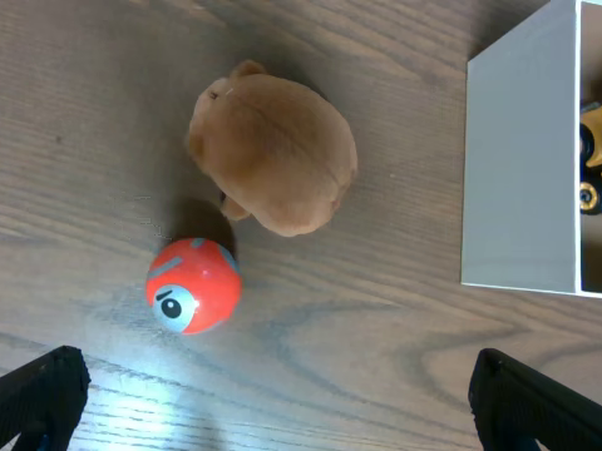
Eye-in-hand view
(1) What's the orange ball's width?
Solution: about 55 mm
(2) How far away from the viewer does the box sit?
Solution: about 222 mm
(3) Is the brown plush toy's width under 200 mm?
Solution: yes
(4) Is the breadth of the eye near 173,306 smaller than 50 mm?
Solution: yes
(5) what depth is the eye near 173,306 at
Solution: about 229 mm
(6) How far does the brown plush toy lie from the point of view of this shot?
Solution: about 223 mm
